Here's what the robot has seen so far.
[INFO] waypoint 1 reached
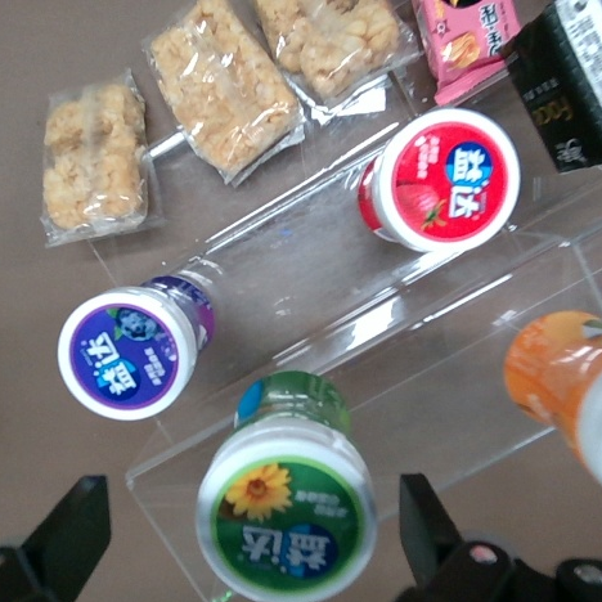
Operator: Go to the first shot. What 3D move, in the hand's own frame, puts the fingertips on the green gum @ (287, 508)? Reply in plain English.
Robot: You'd move 0.4in to the right, 0.2in down and 0.3in back.
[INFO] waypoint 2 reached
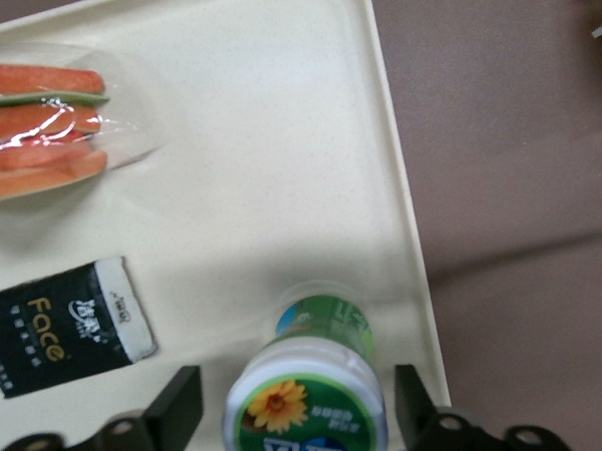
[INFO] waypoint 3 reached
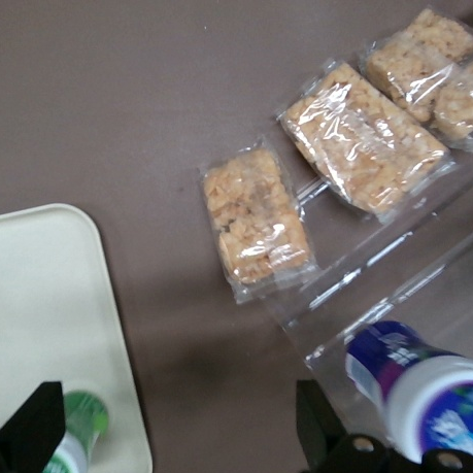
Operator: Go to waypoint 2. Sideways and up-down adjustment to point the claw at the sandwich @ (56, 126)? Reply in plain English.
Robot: Move the gripper 4.4in to the left and 4.0in up.
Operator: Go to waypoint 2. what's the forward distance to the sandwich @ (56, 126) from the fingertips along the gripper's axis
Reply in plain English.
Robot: Around 1.2in forward.
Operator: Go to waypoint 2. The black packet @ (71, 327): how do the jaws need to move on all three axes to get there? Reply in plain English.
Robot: 4.4in to the left, 0.3in up and 1.1in forward, gripper frame.
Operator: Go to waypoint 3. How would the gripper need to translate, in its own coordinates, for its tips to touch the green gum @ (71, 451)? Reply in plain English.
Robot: I'd say 3.4in to the left, 4.0in down and 4.1in forward.
